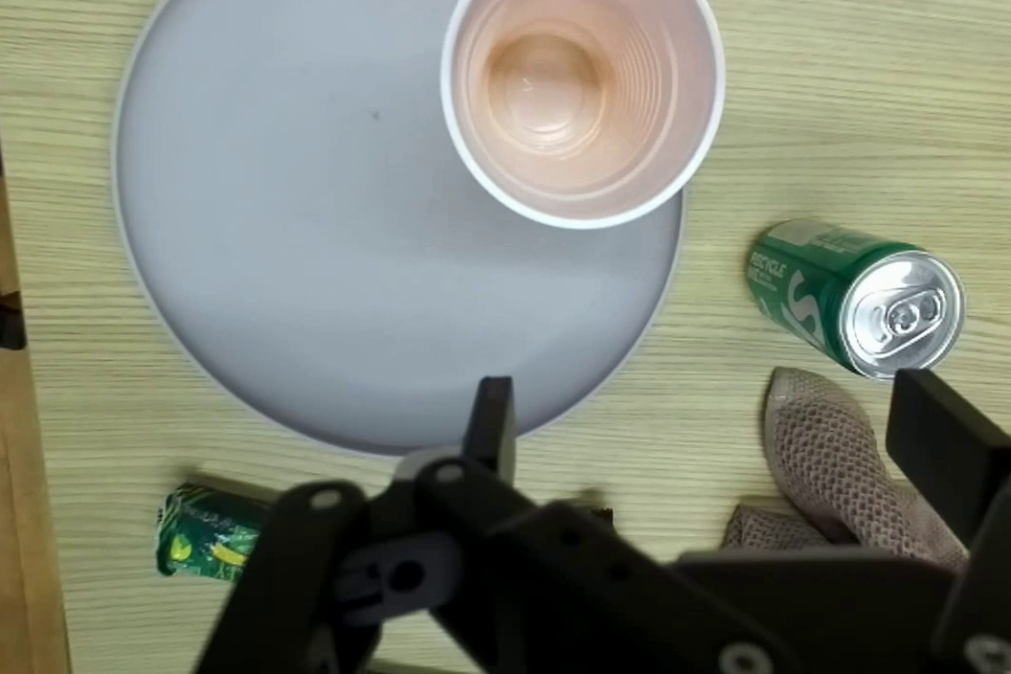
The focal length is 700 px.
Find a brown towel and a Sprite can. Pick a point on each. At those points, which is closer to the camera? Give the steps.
Brown towel: pixel (826, 466), depth ≈ 37.4 cm
Sprite can: pixel (856, 289), depth ≈ 27.2 cm
Comparison: 27.2 < 37.4
Closer to the camera: Sprite can
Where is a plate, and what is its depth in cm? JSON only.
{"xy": [354, 287], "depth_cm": 35.0}
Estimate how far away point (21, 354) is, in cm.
106.7
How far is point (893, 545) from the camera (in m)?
0.358
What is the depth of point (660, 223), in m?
0.354
